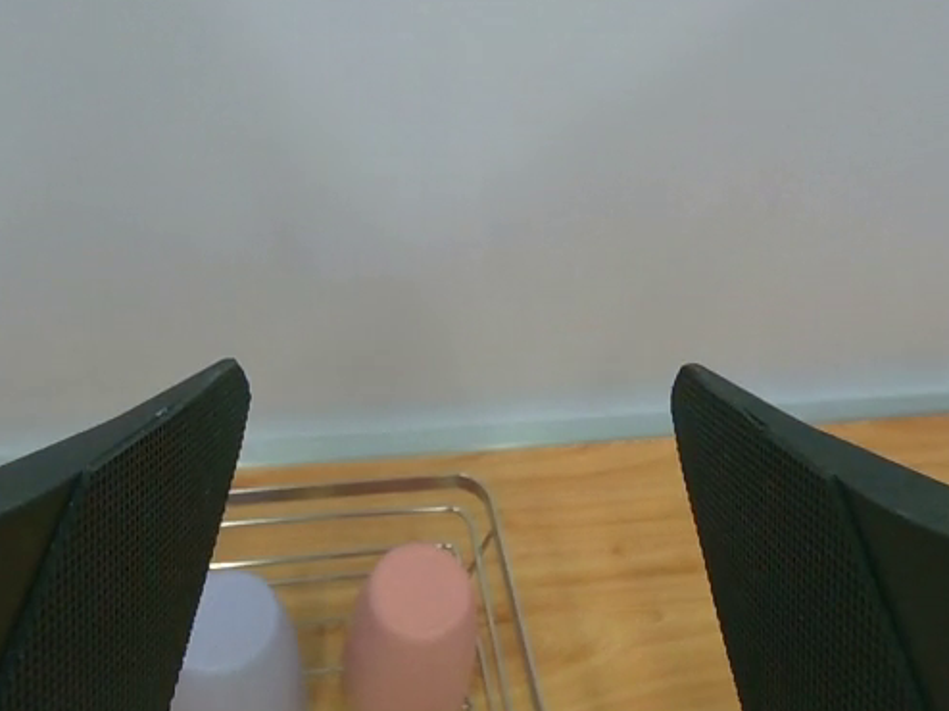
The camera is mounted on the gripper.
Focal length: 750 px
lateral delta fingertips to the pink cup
1.0 inches to the left
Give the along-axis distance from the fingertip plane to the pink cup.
0.7 inches
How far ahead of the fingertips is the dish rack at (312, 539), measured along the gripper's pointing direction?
4.9 inches
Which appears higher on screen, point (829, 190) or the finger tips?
point (829, 190)
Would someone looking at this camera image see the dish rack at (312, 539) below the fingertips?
yes
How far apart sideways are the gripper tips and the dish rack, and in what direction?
4.2 inches to the left
